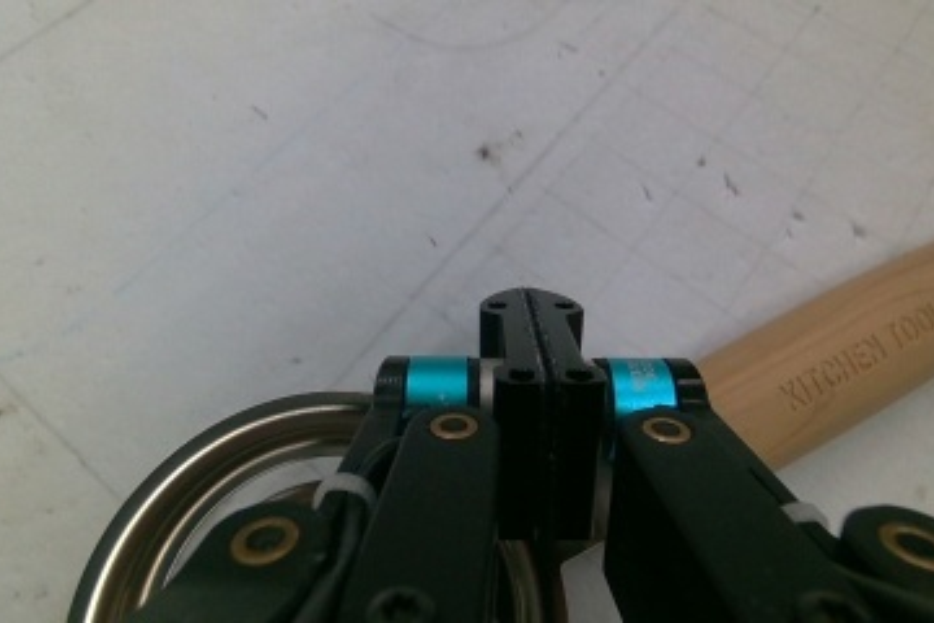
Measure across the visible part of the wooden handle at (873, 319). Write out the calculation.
Physical size ≈ 2.3 cm
Opposite edges: (851, 279), (911, 389)
Size in pixels = √((911 − 851)² + (389 − 279)²) = 125 px
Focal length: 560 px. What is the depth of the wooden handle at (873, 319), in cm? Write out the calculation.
Distance = focal length × physical size ÷ size in pixels = 560 × 2.3 ÷ 125 = 10.3 cm
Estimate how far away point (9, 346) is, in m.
0.110
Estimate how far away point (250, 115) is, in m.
0.135
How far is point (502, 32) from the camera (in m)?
0.149
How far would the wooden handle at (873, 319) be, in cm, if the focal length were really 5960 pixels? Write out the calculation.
Distance = focal length × physical size ÷ size in pixels = 5960 × 2.3 ÷ 125 = 109.7 cm
